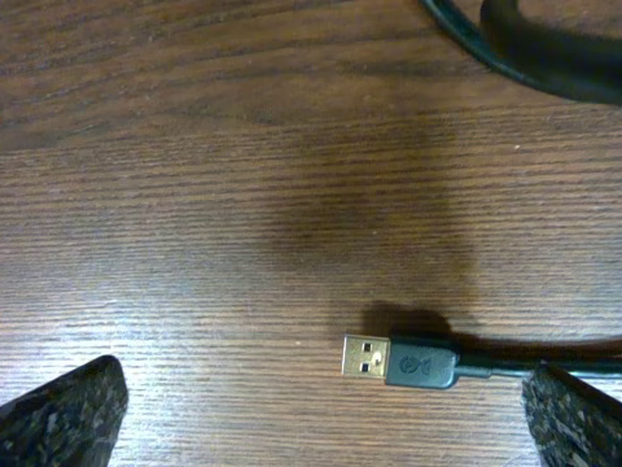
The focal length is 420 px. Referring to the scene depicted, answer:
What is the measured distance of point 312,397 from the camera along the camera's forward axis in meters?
0.131

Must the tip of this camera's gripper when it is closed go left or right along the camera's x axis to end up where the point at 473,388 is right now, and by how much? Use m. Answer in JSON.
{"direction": "right", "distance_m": 0.043}

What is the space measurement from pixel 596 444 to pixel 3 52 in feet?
0.589

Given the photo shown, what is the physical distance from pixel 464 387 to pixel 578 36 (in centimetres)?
9.8

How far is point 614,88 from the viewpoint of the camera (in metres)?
0.098

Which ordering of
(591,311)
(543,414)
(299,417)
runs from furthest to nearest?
(299,417) > (591,311) > (543,414)

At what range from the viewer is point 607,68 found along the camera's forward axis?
0.320ft

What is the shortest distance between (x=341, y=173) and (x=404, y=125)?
21 mm

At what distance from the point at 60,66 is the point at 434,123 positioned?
11.0 centimetres

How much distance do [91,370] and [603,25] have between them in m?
0.137

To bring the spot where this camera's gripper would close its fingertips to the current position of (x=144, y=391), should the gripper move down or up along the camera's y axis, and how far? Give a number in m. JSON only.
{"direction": "down", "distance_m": 0.019}

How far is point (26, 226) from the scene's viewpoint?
5.51 inches

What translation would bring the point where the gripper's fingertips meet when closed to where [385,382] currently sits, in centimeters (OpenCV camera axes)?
(1.7, 0.9, 2.6)

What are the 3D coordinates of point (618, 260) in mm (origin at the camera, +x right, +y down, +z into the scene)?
(81, 7, 106)

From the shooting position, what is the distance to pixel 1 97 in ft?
0.437

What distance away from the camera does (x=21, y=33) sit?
128 millimetres

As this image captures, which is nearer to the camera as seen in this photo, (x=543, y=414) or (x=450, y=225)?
(x=543, y=414)

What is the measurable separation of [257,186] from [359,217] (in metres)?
0.031

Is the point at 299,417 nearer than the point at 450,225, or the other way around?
the point at 450,225

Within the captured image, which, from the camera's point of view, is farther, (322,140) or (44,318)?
(44,318)

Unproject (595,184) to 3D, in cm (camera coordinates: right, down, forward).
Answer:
(7.3, -1.3, 10.3)

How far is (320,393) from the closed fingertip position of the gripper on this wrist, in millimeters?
39

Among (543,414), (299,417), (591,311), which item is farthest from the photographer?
(299,417)

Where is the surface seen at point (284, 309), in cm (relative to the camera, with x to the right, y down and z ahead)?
(-0.8, 2.3, 12.7)

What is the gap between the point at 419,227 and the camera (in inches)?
4.51

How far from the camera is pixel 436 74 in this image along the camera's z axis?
10.7cm

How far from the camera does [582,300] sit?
0.359 feet
